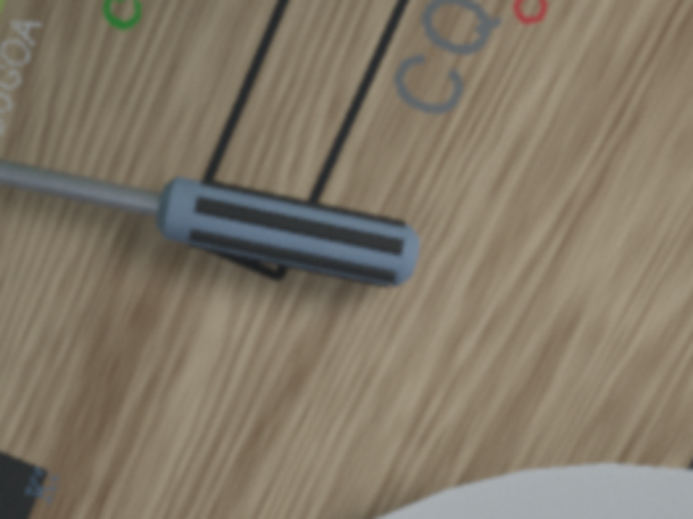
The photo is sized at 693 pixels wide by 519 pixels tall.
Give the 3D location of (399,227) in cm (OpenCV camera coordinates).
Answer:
(1.4, -0.8, 27.5)

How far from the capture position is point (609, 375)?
0.30 metres

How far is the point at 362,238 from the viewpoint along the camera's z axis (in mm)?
270

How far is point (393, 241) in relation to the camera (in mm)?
271

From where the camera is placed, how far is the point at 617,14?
0.930 feet

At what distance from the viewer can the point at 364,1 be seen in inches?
10.94

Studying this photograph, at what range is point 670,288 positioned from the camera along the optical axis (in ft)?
0.97

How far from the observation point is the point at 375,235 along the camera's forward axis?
0.888 ft

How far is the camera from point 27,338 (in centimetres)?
28.7

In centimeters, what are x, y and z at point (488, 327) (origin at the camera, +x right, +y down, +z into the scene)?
(4.2, 2.1, 29.6)
